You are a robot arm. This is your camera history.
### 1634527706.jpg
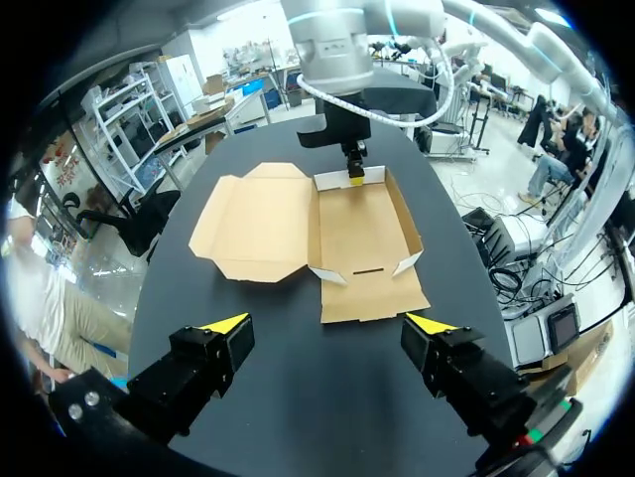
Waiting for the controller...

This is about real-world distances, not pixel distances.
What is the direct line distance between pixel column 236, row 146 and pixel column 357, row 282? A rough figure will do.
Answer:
~66 centimeters
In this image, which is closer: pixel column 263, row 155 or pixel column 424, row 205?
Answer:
pixel column 424, row 205
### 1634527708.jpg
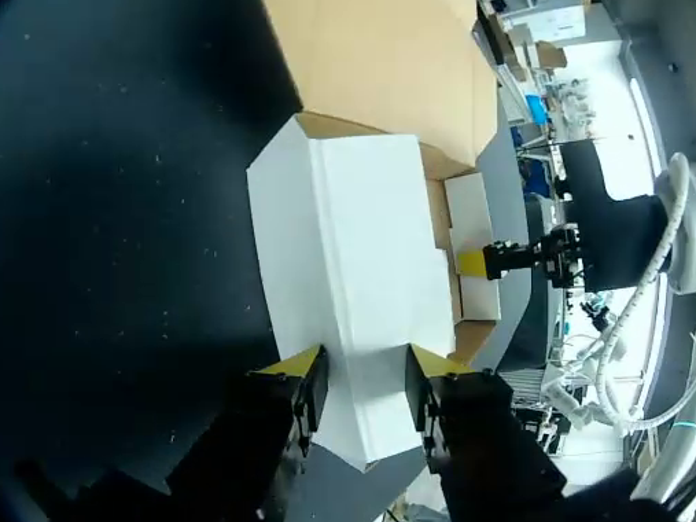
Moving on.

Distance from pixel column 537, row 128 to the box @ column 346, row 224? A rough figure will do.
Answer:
~444 centimeters
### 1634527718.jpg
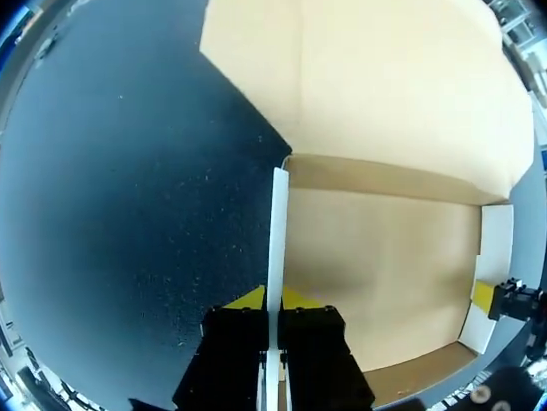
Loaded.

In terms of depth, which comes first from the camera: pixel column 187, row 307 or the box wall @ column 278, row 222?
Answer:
the box wall @ column 278, row 222
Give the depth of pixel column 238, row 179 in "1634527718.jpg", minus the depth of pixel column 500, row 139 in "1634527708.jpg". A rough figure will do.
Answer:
-36 centimeters
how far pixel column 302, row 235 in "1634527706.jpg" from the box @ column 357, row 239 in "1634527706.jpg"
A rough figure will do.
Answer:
~9 centimeters
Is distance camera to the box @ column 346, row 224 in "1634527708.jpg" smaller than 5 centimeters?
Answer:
no
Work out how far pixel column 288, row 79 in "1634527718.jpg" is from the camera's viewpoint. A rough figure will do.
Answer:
~12 centimeters
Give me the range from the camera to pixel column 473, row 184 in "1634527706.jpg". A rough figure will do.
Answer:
~142 centimeters
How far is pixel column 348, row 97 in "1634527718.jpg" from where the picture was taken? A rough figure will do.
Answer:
~12 centimeters
